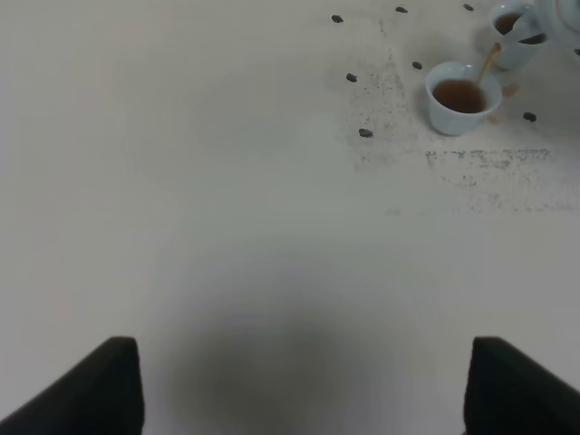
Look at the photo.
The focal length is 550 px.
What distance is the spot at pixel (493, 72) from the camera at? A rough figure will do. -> The spot at pixel (493, 72) has a depth from the camera of 47 centimetres.
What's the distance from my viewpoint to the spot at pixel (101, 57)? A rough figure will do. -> The scene depth at the spot at pixel (101, 57) is 45 centimetres.
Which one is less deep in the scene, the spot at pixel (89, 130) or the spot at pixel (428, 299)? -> Comparing the spot at pixel (89, 130) and the spot at pixel (428, 299), the smaller distance from the camera belongs to the spot at pixel (428, 299).
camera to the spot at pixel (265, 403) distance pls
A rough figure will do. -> The range from the camera to the spot at pixel (265, 403) is 31 centimetres.
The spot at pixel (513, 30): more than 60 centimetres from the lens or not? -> No.
